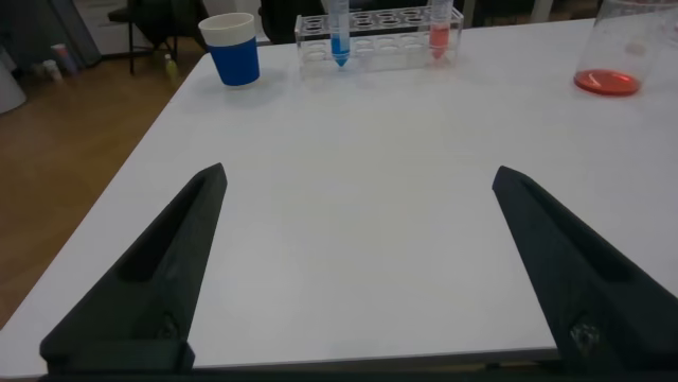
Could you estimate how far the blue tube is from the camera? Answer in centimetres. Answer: About 48 cm.
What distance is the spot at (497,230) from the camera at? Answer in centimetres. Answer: 28 cm, roughly.
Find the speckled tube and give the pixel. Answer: I can't spot any speckled tube.
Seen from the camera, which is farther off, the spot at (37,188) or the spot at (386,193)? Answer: The spot at (37,188) is further away.
